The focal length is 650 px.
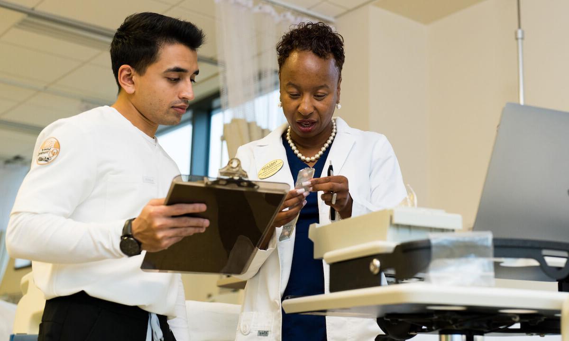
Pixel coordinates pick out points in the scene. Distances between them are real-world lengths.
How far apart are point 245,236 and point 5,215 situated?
6.73 metres

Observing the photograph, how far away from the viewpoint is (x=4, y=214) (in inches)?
290

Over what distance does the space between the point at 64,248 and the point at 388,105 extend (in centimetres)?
316

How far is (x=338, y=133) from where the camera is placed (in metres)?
1.90

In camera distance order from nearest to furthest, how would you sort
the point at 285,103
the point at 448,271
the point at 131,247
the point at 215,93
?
the point at 448,271
the point at 131,247
the point at 285,103
the point at 215,93

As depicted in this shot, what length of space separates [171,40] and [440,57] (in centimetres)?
304

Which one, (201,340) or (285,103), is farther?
(201,340)

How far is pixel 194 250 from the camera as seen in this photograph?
1.34 meters

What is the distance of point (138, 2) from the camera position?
4121mm

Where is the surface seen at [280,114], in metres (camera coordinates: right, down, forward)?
(-0.03, -0.35, 4.09)

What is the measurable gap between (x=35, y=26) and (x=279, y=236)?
3.46m

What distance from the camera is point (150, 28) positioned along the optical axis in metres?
1.59

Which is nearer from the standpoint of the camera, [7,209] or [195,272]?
[195,272]

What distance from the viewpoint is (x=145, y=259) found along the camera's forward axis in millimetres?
1287

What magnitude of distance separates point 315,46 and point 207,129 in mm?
4418

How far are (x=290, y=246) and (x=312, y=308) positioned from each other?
19.9 inches

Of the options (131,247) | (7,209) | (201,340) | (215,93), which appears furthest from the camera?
(7,209)

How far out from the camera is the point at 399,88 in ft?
13.9

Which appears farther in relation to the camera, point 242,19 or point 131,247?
point 242,19

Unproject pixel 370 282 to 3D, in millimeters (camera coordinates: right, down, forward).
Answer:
(150, 198, 1139)

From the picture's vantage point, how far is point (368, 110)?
4059 mm

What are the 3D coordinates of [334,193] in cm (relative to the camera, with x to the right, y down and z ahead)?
(12, 5, 153)

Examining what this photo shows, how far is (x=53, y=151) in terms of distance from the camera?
4.40 ft
